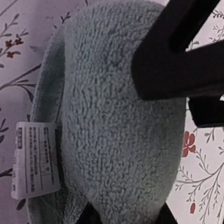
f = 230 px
How far into the scene is the pale green towel at pixel 114,135, counting from the camera, in inches? 2.9 inches.
How far away does the spot at 89,151 sit from the point where this was shot, in inches? 2.9 inches.
Any idea how far the white tag at pixel 35,158 is from the spot at 191,106, in inches? 2.8 inches.
